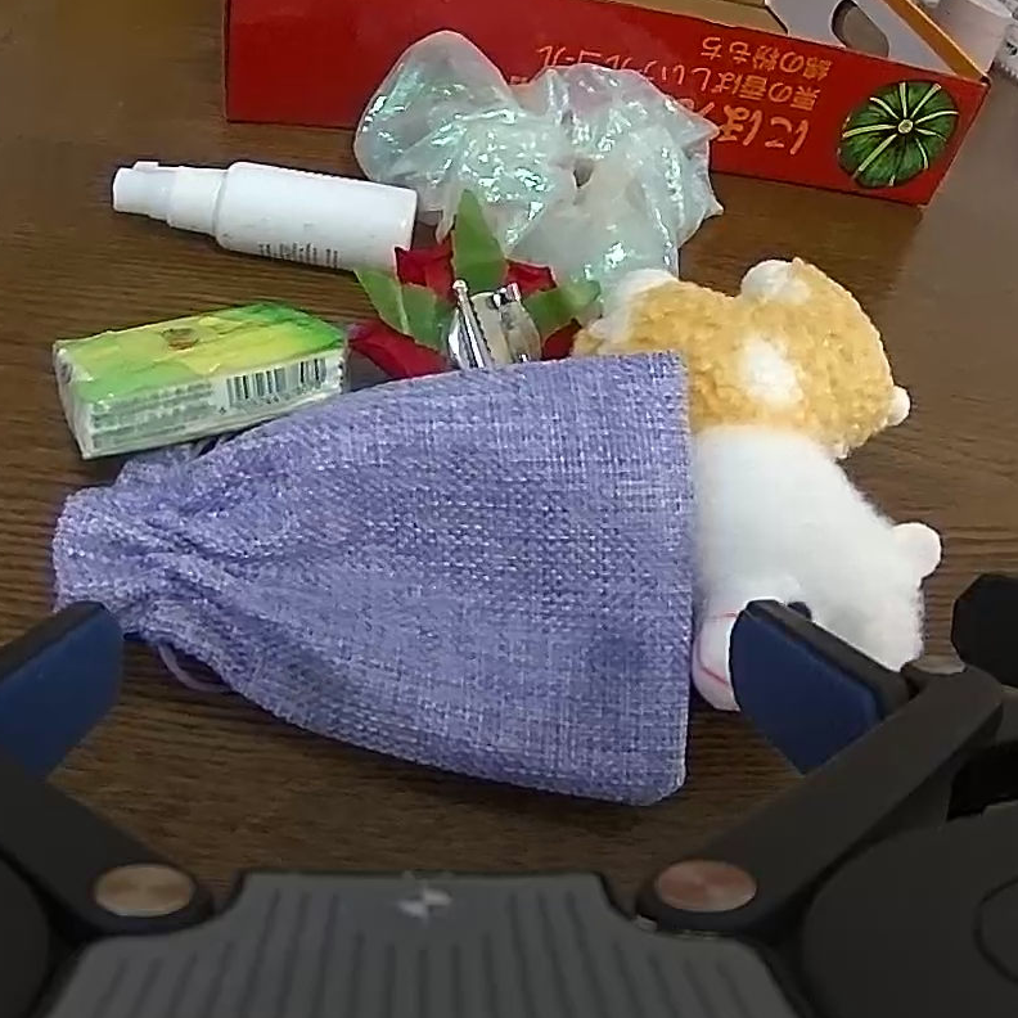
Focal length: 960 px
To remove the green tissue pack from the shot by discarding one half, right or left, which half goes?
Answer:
left
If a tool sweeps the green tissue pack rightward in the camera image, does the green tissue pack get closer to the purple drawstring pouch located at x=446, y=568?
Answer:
yes
